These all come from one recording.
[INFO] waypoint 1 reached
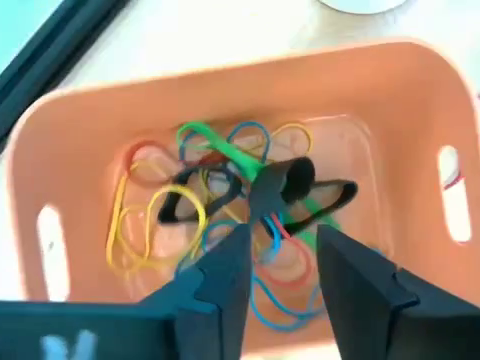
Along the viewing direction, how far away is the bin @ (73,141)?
16.5 cm

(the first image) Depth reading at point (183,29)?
21.6 cm

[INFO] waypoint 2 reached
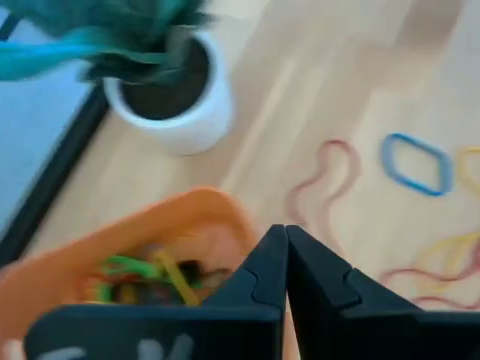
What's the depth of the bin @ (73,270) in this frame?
28.4 cm

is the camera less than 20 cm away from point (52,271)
No

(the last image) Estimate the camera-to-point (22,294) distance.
25.2 cm

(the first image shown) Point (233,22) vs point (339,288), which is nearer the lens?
Point (339,288)

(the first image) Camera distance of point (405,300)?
5.9 cm

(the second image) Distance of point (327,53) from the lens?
33.6 cm

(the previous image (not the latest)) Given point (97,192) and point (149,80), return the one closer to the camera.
Point (149,80)

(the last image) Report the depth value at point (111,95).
27.0 cm

